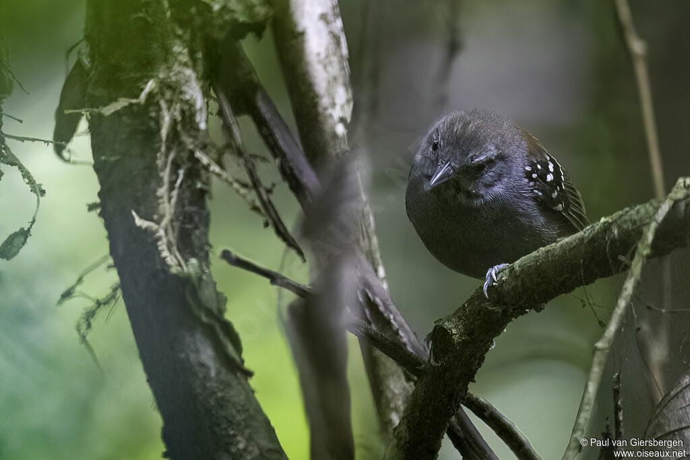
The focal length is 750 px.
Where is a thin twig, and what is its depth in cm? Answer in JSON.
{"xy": [405, 363], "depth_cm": 27.2}
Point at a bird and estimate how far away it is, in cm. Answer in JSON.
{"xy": [488, 194], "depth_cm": 27.3}
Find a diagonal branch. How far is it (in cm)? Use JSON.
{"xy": [255, 176], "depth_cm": 29.3}
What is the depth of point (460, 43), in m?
0.269
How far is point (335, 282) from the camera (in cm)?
28.9
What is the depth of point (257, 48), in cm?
29.1
